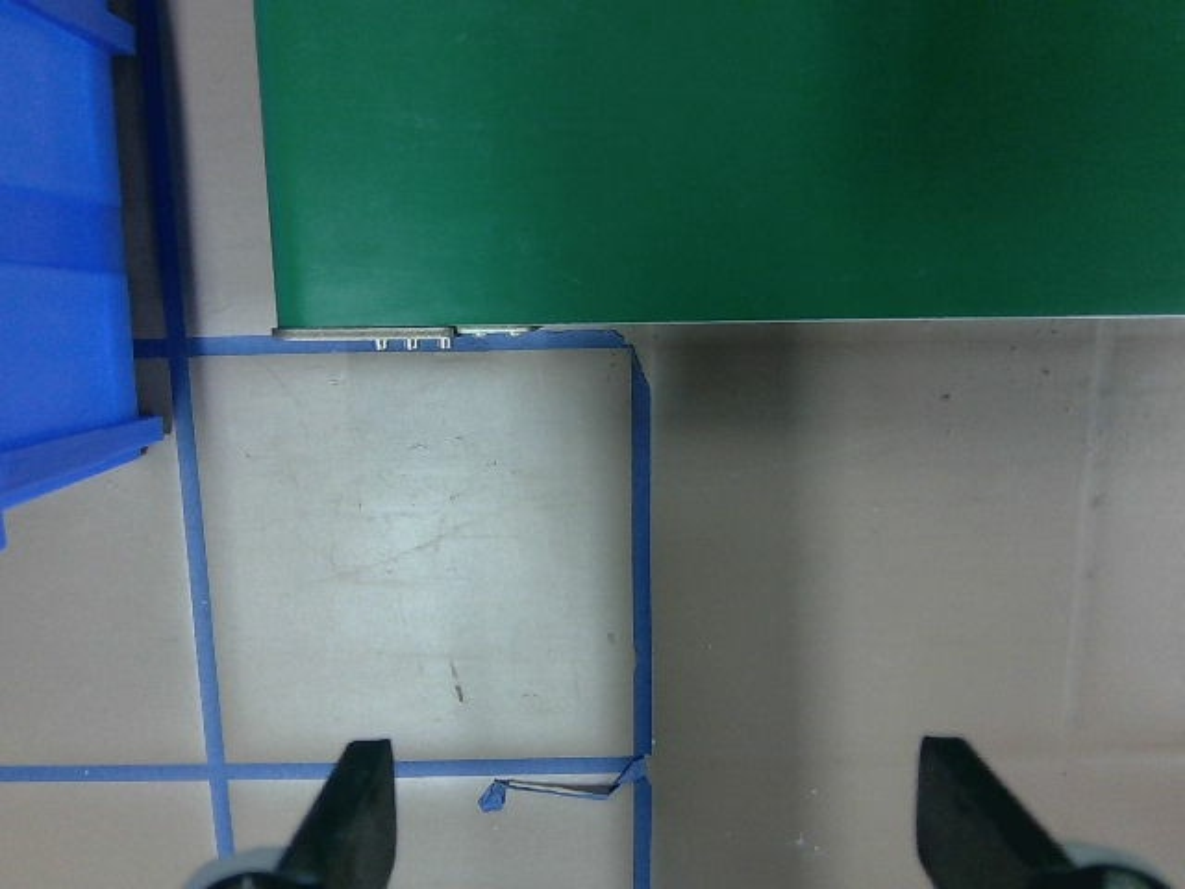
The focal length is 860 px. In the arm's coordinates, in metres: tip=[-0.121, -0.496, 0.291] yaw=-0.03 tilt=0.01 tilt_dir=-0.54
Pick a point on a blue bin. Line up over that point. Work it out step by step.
Blue bin: at (71, 425)
Where the gripper would land: (617, 487)
Gap right in the image ≈ -0.247 m
Gap up in the image ≈ 0.046 m
Image right, in the arm's axes = (cos(yaw), sin(yaw)) = (cos(-0.03), sin(-0.03)) = (1.000, -0.030)
Image up, in the arm's axes = (-sin(yaw), cos(yaw)) = (0.030, 1.000)
Move = gap right × image right + gap up × image up = -0.247 × (1.000, -0.030) + 0.046 × (0.030, 1.000) = (-0.246, 0.053) m
Target = tip + move = (-0.121, -0.496) + (-0.246, 0.053) = (-0.367, -0.443) m
Distance to move = √((-0.246)² + 0.053²) = 0.252 m
Already lined up (within 0.02 m)? 0.252 ≥ 0.02, so no
